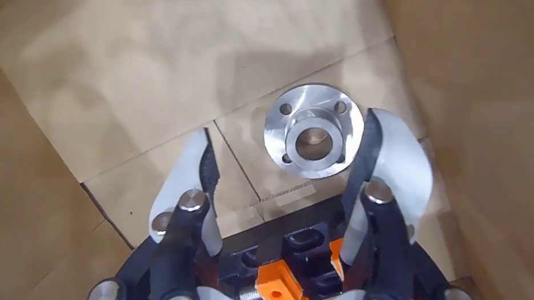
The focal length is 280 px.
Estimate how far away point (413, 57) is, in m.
0.14
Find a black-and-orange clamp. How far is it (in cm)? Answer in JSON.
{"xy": [284, 270], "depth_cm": 15.8}
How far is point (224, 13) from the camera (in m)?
0.15
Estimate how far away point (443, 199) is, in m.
0.17
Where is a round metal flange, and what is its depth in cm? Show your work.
Position in the image: (313, 137)
Edge pixels: (294, 173), (332, 86)
Size in the image = sqrt((332 - 294)^2 + (173 - 86)^2) = 95 px
Real size: about 5.5 cm
Depth = focal length * real size / size in the image = 280 * 5.5 / 95 = 16.2 cm
